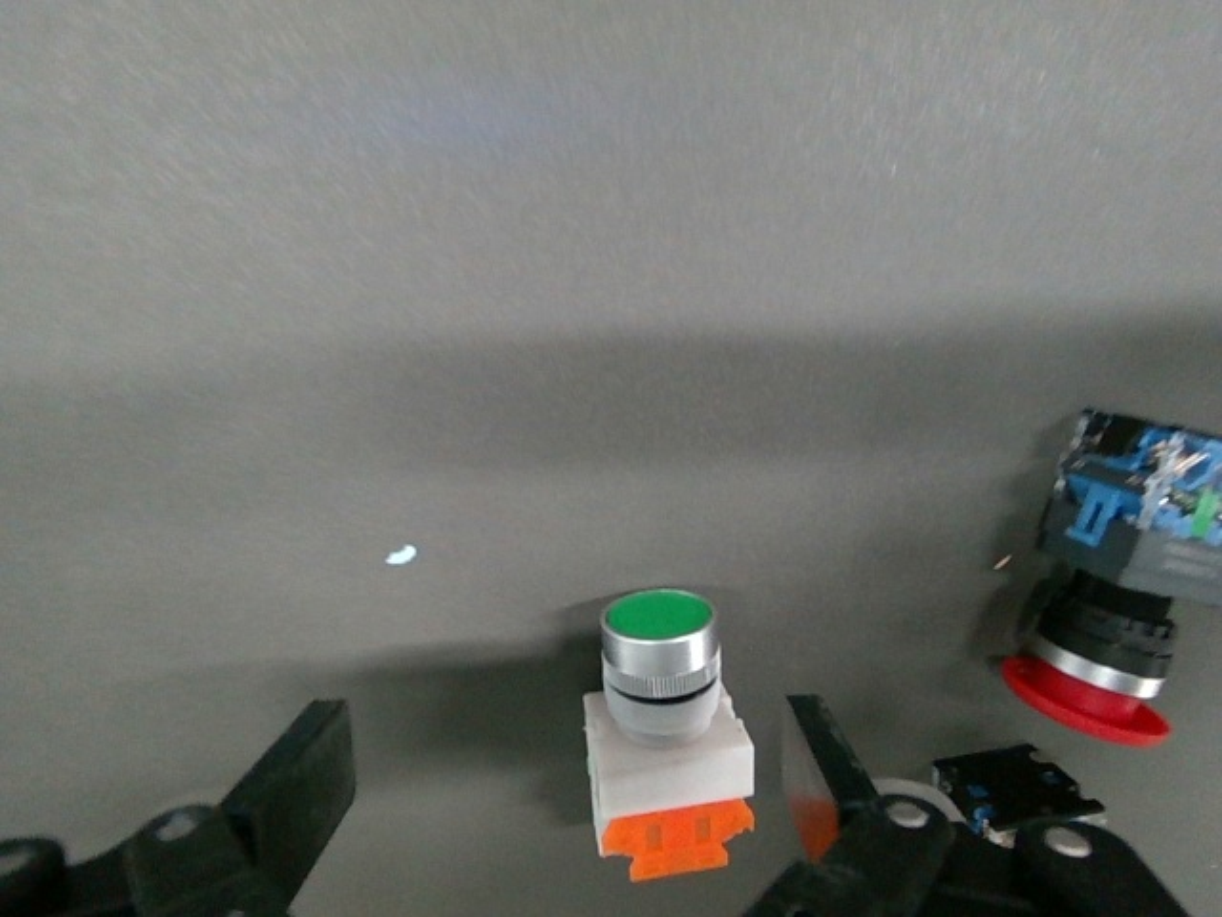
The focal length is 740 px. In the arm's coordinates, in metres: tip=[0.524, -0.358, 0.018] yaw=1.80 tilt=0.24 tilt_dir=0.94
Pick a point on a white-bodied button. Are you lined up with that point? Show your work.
White-bodied button: at (671, 734)
Going straight down, the gripper lands at: (560, 686)
Offset right in the picture ≈ 0.022 m
Offset up in the picture ≈ 0.002 m
Picture right, in the arm's axes = (cos(yaw), sin(yaw)) = (cos(1.80), sin(1.80)) = (-0.227, 0.974)
Picture up, in the arm's axes = (-sin(yaw), cos(yaw)) = (-0.974, -0.227)
Move = offset right * picture right + offset up * picture up = 0.022 * (-0.227, 0.974) + 0.002 * (-0.974, -0.227) = (-0.007, 0.021) m
Goal = tip + move = (0.524, -0.358) + (-0.007, 0.021) = (0.517, -0.337) m
Length of the move = sqrt((-0.007)^2 + 0.021^2) = 0.022 m
Lined up (within 0.02 m)? 0.022 >= 0.02, so no
